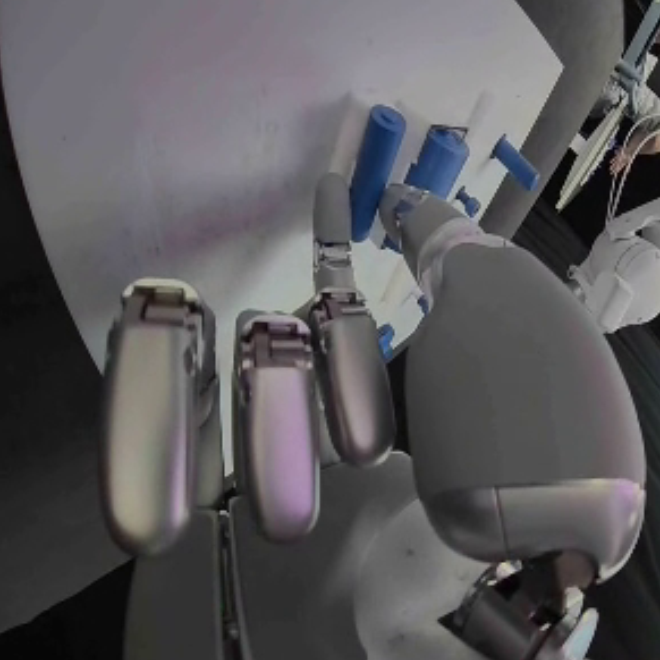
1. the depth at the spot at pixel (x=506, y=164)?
That's 20.8 cm.
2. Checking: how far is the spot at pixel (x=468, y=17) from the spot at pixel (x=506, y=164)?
Around 12.7 cm.
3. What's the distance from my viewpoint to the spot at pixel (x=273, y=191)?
I'd say 12.2 cm.
